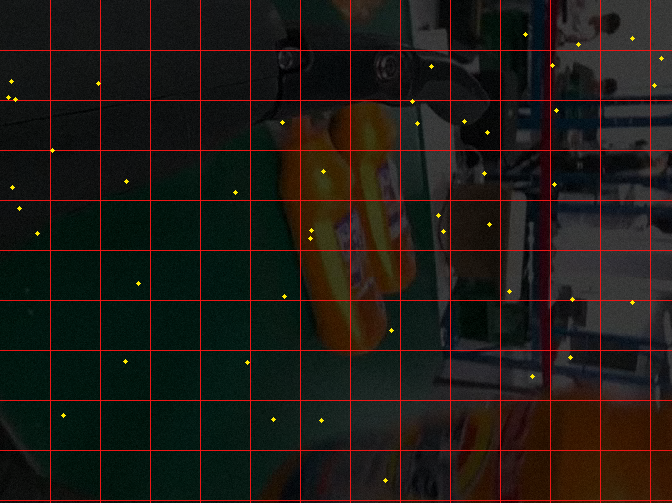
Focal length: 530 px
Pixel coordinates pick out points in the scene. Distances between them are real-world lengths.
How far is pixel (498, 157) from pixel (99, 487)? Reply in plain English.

My estimate is 108.6 centimeters.

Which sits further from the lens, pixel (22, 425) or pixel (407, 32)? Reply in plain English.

It's pixel (407, 32).

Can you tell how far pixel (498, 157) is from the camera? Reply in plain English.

Roughly 122.9 centimeters.

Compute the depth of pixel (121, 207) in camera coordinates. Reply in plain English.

I'd say 37.0 centimeters.

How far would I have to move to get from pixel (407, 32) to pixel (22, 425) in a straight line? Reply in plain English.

~74.7 centimeters

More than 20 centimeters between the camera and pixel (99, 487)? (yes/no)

yes

